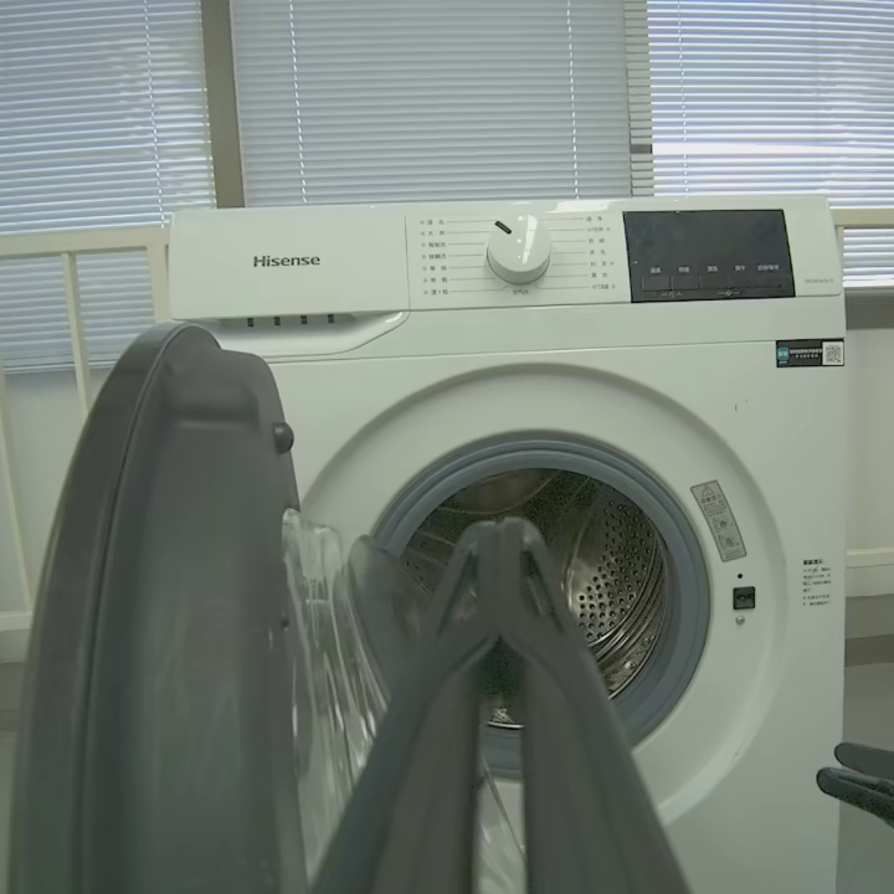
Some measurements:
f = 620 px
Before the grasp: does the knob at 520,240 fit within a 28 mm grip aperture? No.
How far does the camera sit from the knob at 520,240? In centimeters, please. I'd estimate 50.3 cm.
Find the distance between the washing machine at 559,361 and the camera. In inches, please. It's roughly 20.5 in from the lens.
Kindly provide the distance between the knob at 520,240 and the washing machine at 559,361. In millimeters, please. I'd say 104 mm.
